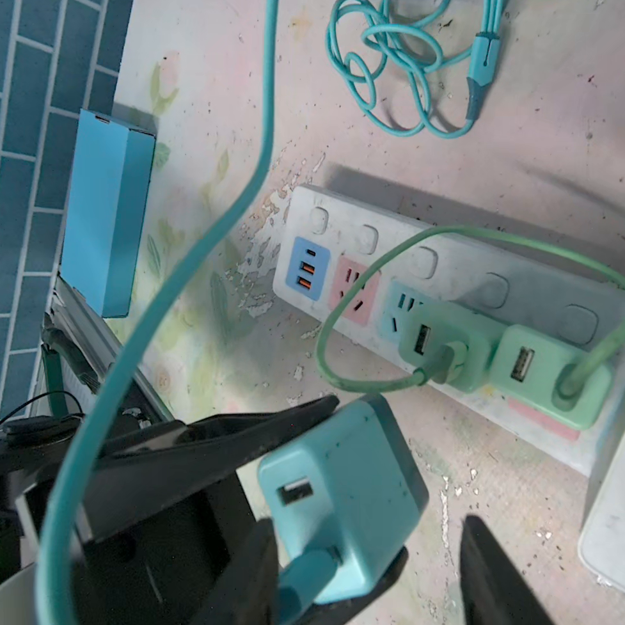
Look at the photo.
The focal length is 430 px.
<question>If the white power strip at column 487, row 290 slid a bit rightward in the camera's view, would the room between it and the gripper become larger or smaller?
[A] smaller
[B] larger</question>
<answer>[B]</answer>
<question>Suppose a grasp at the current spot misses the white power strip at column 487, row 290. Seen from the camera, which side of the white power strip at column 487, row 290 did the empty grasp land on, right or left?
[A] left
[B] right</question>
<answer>[A]</answer>
